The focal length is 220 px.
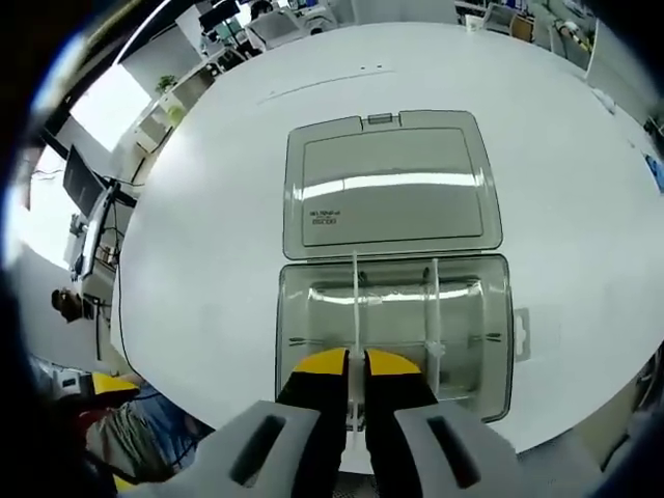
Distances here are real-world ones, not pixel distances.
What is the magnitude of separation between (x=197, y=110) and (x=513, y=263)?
942 mm

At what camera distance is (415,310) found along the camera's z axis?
0.17 metres

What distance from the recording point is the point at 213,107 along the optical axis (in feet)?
1.52

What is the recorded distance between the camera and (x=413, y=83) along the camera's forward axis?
10.87 inches

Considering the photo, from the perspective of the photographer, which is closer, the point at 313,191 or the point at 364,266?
the point at 364,266

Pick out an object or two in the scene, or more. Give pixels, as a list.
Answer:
- divider (356, 301)
- box (498, 341)

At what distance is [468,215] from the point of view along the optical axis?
0.455ft

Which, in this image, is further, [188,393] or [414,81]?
[414,81]

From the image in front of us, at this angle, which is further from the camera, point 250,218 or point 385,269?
point 250,218

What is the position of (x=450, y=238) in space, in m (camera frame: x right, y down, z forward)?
(0.070, -0.010, 0.139)

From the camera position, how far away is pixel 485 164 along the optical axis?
5.41 inches

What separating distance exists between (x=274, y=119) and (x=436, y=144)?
298 mm

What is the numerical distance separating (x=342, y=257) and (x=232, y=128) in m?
0.40

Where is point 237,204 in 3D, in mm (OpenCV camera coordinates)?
(-149, -63, 259)

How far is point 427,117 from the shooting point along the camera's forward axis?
14.7 cm

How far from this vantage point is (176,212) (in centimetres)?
30.3

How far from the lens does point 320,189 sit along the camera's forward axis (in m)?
0.17

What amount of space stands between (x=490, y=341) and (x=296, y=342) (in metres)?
0.16
